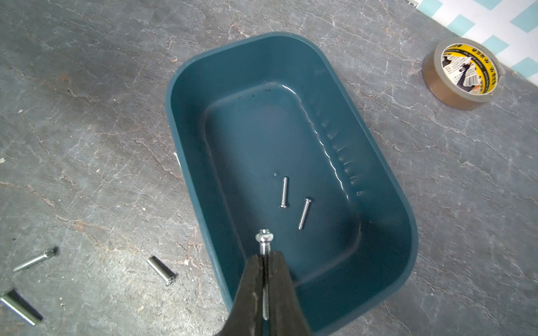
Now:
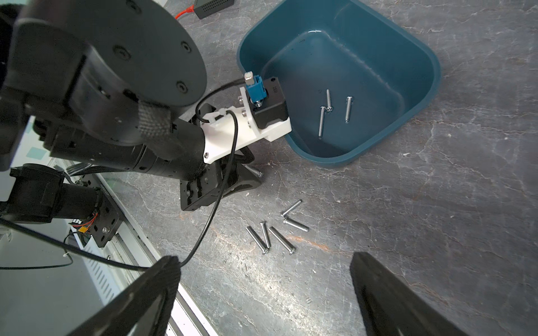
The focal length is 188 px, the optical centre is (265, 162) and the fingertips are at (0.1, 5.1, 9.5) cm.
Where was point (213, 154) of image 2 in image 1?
out of view
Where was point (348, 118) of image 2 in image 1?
[302, 227]
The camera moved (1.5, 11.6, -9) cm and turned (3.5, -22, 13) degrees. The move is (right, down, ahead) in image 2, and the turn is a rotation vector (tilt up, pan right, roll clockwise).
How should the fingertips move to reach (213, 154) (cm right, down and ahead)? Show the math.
Same point in image 1: out of view, so can't triangulate
Depth ~ 18.9 cm
Right of the camera = (x - centre x) * depth / focal length = (213 - 265) * 18.9 / 188 = -5.2 cm
Down from the camera = (y - centre y) * depth / focal length = (154 - 162) * 18.9 / 188 = -0.8 cm
From the fingertips = (right, down, depth) - fingertips = (-5.2, -0.8, 18.9) - (0.1, 5.1, 9.5) = (-5.3, -5.9, 9.4) cm
Would the fingertips close on that exact spot? no
